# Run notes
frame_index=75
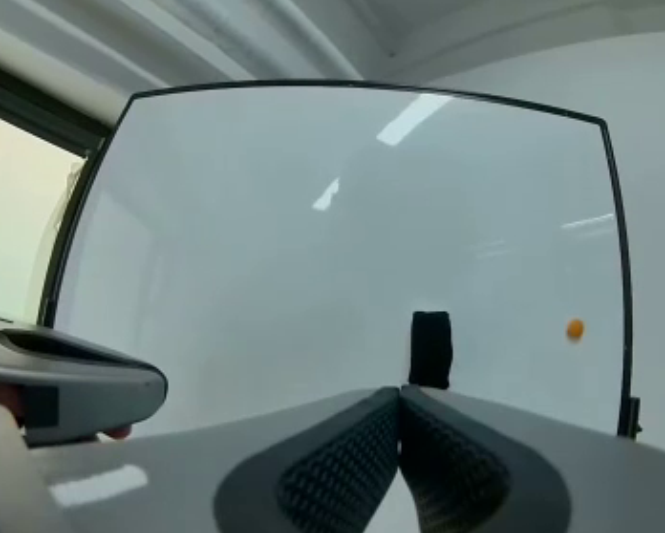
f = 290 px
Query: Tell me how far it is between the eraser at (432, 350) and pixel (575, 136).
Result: 0.524 m
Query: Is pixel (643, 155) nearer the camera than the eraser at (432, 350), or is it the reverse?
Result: the eraser at (432, 350)
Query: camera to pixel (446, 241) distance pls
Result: 0.432 m
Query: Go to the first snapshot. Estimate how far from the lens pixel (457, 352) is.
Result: 0.396 m
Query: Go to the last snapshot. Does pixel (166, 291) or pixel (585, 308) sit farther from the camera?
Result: pixel (166, 291)
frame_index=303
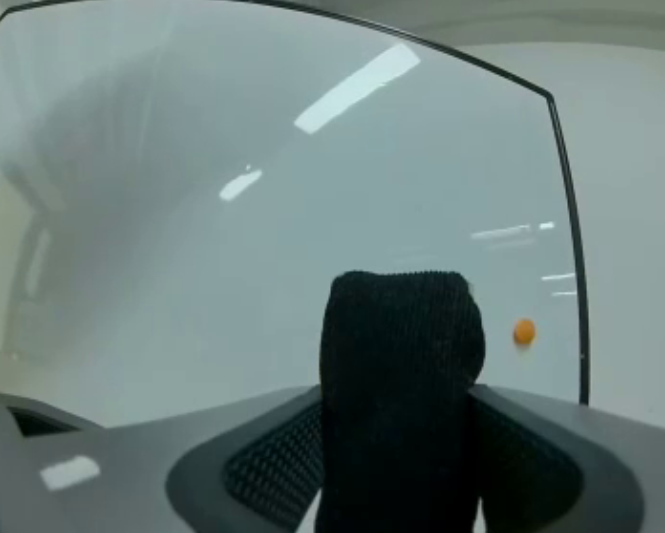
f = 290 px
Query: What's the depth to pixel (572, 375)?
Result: 0.286 m
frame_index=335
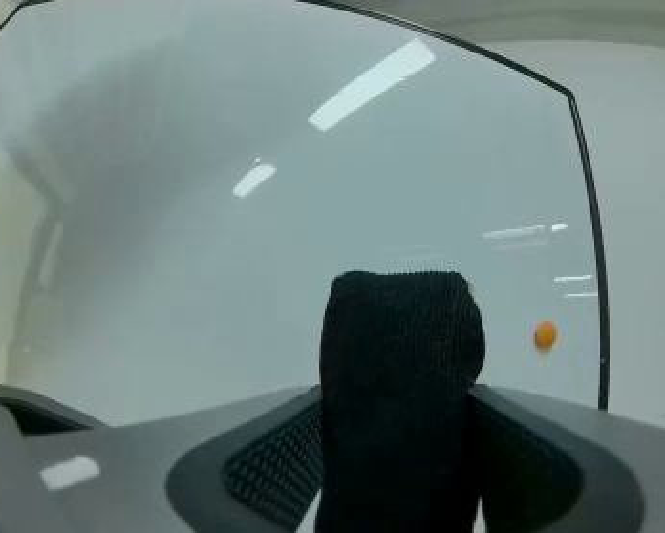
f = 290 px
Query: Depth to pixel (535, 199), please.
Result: 0.312 m
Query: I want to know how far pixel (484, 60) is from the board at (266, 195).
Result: 0.423 m
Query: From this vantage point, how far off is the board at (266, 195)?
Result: 0.282 m
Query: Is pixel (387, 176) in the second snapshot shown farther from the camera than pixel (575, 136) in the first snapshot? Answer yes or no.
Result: no
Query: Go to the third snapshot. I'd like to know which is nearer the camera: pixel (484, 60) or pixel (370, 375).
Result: pixel (370, 375)
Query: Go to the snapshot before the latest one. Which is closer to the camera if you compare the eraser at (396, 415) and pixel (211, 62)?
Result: the eraser at (396, 415)
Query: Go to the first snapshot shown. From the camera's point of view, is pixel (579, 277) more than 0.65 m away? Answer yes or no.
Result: no
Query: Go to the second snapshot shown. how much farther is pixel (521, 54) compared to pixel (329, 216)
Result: 0.592 m
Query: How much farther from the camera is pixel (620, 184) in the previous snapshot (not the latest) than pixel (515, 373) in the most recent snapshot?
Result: 0.320 m
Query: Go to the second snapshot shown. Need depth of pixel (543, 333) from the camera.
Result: 0.295 m
